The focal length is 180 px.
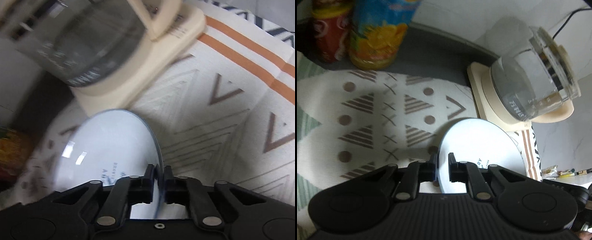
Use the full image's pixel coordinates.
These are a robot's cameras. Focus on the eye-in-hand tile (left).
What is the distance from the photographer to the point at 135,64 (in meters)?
0.218

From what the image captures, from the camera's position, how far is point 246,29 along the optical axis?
20.5cm

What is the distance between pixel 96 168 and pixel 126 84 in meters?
0.110

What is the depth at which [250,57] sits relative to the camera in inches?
7.49

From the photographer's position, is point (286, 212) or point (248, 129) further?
point (248, 129)

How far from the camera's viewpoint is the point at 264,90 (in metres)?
0.170

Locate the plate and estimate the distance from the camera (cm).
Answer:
(108, 145), 19.5 cm

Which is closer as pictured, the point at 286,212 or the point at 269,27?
the point at 286,212

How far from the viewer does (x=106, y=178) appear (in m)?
0.184

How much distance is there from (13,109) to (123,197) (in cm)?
37.6

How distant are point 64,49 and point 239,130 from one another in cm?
20.0

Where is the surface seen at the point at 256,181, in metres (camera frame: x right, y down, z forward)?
(0.106, 0.060, 0.145)

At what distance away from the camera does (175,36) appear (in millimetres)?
221

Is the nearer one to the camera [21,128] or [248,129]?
[248,129]

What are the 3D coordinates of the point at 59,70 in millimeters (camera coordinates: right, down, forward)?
(-105, -59, 189)

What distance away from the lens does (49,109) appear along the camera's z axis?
0.316 meters

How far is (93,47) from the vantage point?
0.569 feet

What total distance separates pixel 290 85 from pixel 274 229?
0.185 m
